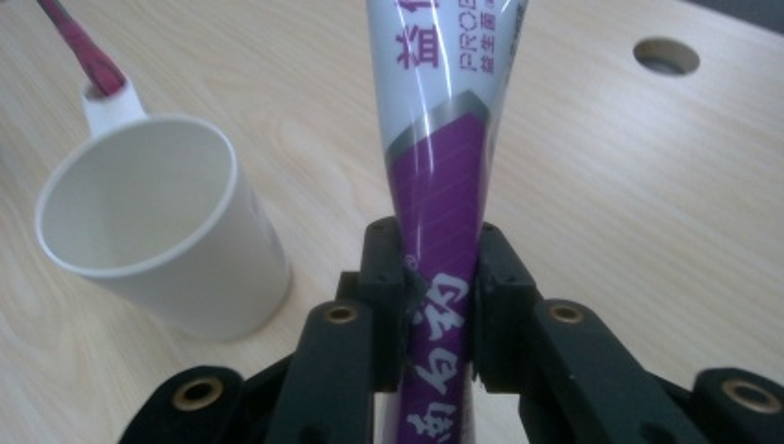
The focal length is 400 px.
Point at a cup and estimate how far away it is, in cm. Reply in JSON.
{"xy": [158, 230], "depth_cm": 21.0}
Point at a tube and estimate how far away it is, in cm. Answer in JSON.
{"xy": [435, 185], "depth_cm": 7.8}
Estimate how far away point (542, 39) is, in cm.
34.7
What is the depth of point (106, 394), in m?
0.210
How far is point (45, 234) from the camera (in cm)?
14.6
